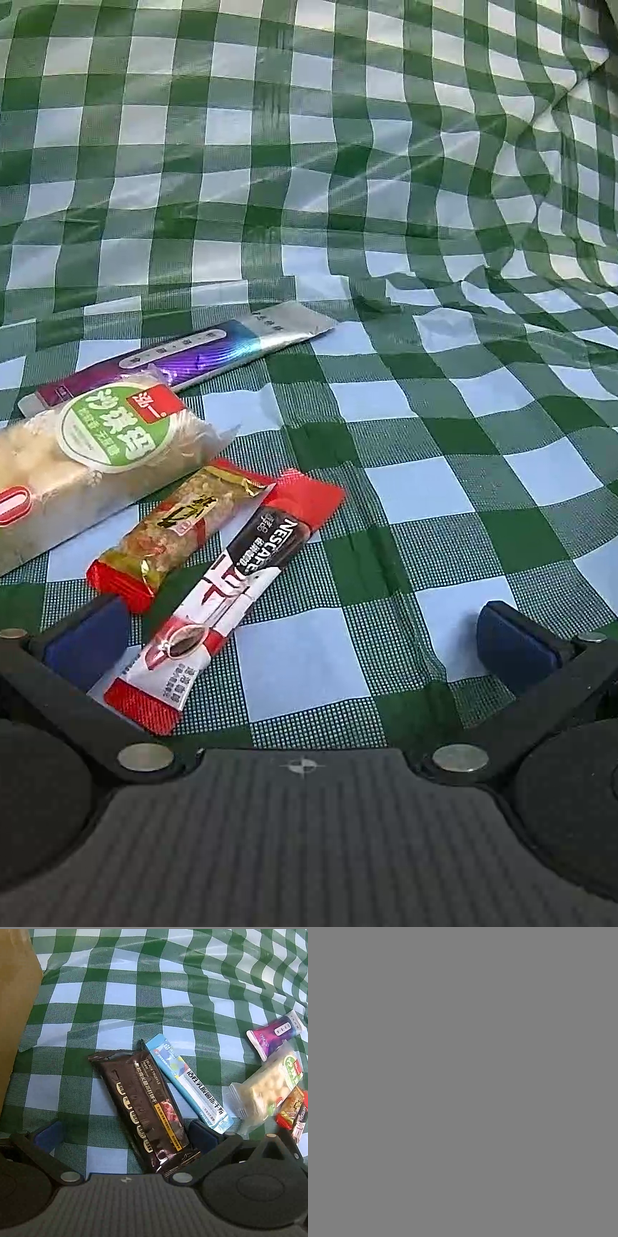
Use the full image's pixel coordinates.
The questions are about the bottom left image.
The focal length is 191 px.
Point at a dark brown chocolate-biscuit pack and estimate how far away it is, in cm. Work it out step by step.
Pixel: (143, 1109)
Edges: (120, 1120), (171, 1095)
Apparent size = sqrt((171 - 120)^2 + (1120 - 1095)^2) = 57 px
Physical size ≈ 4.5 cm
Depth = focal length * physical size / apparent size = 191 * 4.5 / 57 = 15.1 cm
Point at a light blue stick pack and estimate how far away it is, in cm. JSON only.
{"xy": [187, 1083], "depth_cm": 16.7}
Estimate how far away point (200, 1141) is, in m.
0.121
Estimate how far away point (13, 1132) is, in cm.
14.4
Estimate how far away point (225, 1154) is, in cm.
7.2
